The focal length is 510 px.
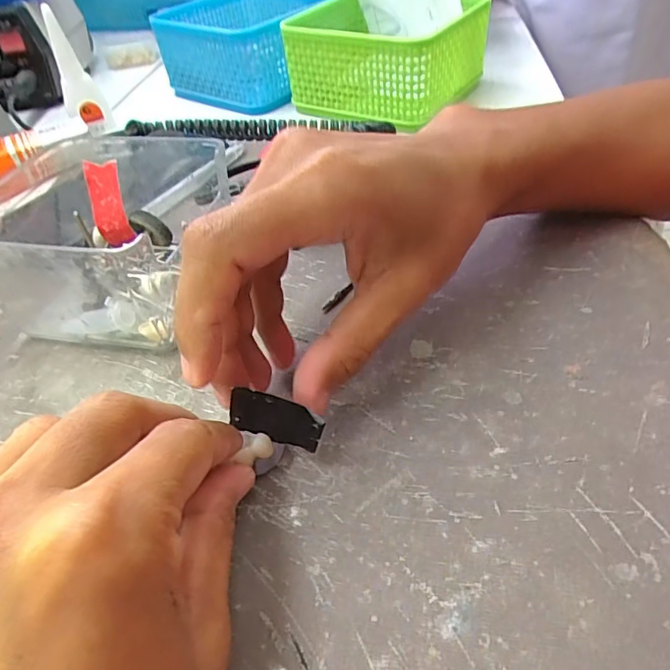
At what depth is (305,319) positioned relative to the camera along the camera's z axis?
9.66 inches

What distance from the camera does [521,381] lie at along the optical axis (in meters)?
0.207

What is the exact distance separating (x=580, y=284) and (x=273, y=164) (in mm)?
162

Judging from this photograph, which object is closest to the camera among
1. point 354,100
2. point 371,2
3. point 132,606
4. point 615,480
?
point 132,606

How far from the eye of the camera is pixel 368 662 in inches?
5.54

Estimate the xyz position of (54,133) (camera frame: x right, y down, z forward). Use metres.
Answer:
(-0.208, -0.150, 0.386)

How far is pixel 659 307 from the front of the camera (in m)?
0.230

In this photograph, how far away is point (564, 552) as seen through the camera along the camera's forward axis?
6.19 inches

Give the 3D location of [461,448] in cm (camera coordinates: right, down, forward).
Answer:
(4.7, 4.2, 18.7)

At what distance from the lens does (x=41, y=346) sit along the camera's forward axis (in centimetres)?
24.7

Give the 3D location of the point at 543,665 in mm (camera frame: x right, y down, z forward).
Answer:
(56, 90, 136)

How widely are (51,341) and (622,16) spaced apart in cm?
63.7

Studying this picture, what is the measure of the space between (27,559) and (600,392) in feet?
0.634

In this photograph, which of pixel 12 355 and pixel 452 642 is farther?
pixel 12 355

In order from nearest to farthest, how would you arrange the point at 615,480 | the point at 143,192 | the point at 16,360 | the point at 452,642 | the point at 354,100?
the point at 452,642
the point at 615,480
the point at 16,360
the point at 143,192
the point at 354,100

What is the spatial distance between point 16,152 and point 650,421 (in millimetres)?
420

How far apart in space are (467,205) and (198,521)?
14.5cm

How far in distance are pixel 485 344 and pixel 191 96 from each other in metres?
0.383

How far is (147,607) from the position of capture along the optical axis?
0.324 feet

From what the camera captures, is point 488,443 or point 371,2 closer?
point 488,443

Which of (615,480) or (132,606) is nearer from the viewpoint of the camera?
(132,606)

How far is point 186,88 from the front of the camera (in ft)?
1.533

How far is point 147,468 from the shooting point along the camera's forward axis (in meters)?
0.117
